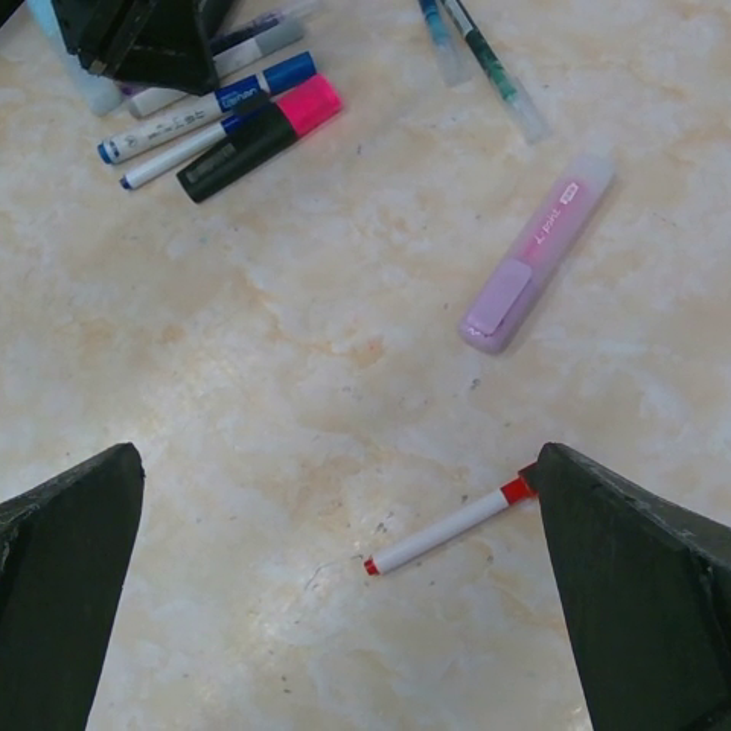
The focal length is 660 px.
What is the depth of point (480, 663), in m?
0.29
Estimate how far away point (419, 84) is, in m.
0.39
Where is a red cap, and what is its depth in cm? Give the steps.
Pixel: (309, 105)
Edges: (288, 119), (333, 89)
Span in the image = sqrt((333 - 288)**2 + (119 - 89)**2) = 54 px
Real span ~ 3.1 cm
Distance from the camera = focal length * real span / span in the image = 660 * 3.1 / 54 = 37.9 cm
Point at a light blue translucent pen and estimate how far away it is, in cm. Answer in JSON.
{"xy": [453, 64], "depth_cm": 38.8}
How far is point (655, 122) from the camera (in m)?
0.35
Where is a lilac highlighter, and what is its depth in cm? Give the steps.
Pixel: (497, 312)
Edges: (517, 237), (558, 264)
Span in the image = sqrt((558 - 517)**2 + (264 - 237)**2) = 49 px
Real span ~ 2.4 cm
Distance from the camera = focal length * real span / span in the image = 660 * 2.4 / 49 = 32.3 cm
